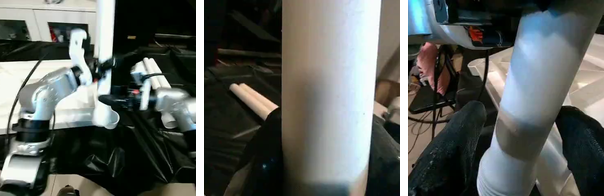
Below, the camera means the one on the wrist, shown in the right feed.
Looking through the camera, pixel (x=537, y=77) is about 7.7 centimetres away.
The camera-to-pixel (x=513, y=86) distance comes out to 8.6 centimetres.
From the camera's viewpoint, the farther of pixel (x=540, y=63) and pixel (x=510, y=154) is pixel (x=510, y=154).
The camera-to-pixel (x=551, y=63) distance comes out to 7.5 centimetres.
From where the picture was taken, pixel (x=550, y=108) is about 8.3 centimetres away.
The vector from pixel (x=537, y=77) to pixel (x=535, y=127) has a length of 2.8 centimetres.
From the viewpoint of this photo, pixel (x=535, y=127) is 8.7 centimetres away.
